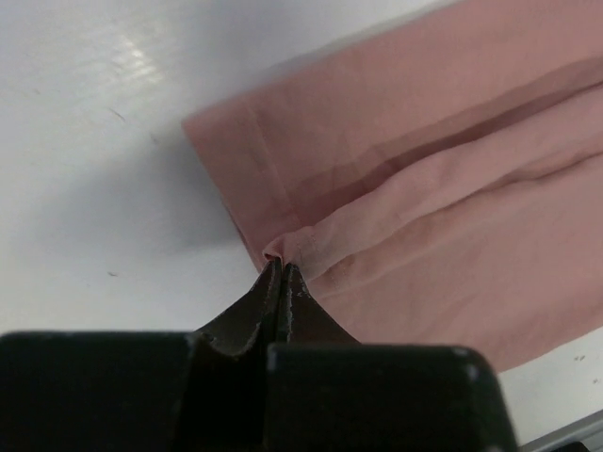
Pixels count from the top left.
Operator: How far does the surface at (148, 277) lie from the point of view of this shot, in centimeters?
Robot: 17.1 cm
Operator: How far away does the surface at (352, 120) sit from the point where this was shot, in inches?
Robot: 6.2 in
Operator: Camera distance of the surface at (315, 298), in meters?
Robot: 0.183 m
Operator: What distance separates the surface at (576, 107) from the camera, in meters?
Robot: 0.163 m
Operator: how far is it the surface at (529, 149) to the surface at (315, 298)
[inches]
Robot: 4.7 in
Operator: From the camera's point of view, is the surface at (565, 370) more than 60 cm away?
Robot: no
